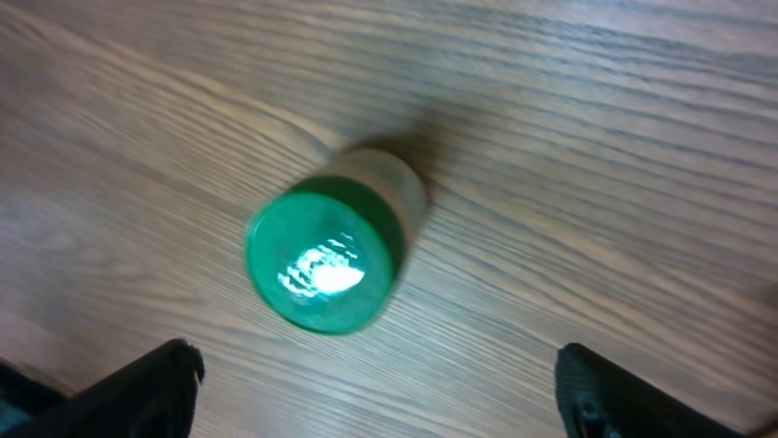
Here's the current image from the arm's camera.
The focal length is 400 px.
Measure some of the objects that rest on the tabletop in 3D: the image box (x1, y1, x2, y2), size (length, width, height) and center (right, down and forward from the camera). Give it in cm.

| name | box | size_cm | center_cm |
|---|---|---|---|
| green-capped bottle | [247, 150, 427, 335] | [6.0, 5.9, 9.0] | [-1.8, 0.2, 19.2] |

